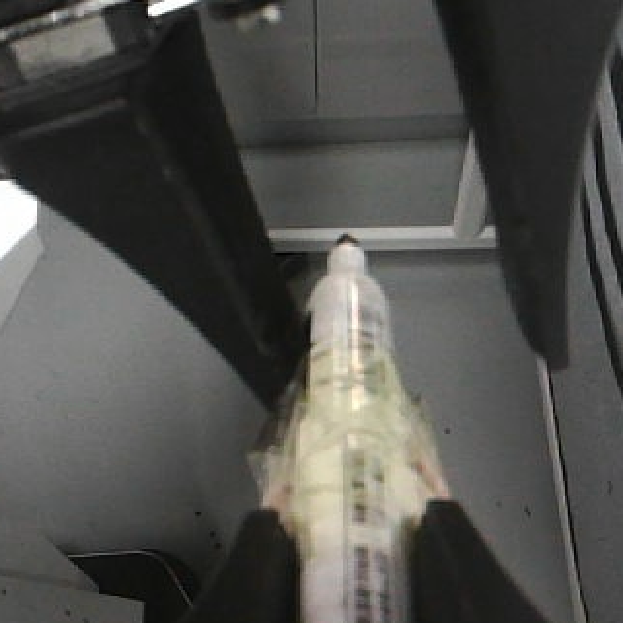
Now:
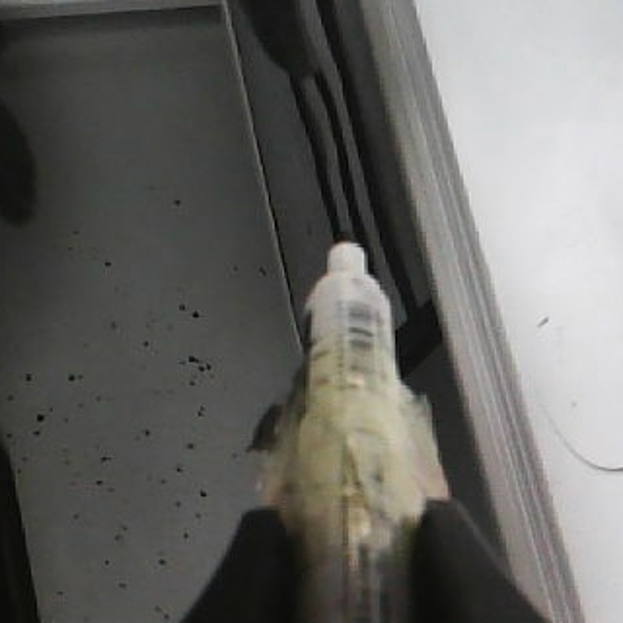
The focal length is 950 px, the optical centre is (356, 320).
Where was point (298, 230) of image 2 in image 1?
[595, 486]
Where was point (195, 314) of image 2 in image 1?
hidden
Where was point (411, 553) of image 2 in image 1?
on the gripper
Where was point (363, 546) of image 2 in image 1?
moved
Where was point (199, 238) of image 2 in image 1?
[466, 470]
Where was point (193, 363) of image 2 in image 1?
hidden
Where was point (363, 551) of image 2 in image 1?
moved
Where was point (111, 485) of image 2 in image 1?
out of view
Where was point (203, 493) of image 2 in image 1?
out of view
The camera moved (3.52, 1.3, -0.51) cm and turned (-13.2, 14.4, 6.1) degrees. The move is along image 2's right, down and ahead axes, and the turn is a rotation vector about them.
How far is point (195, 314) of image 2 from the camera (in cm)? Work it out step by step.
Same point in image 1: hidden, so can't triangulate
Depth by eye ≈ 111.7 cm
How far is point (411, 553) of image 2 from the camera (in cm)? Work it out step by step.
Same point in image 1: it moves with the camera, so can't triangulate
Depth by eye ≈ 10.6 cm
